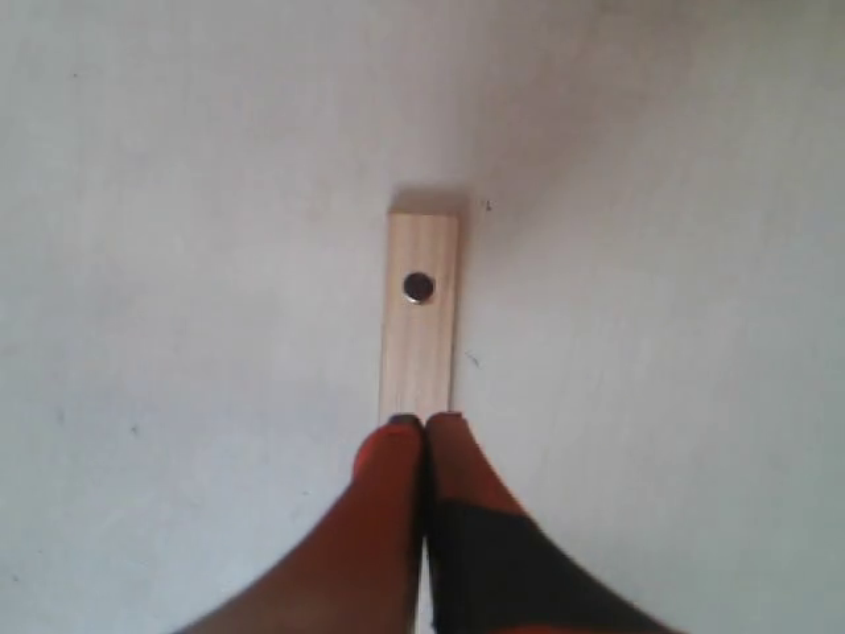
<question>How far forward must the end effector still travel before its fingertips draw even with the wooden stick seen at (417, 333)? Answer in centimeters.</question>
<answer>Close to 5.1 cm.</answer>
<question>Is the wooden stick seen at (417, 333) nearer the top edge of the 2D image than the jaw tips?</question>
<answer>Yes.</answer>
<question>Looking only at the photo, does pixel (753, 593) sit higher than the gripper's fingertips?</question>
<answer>No.</answer>
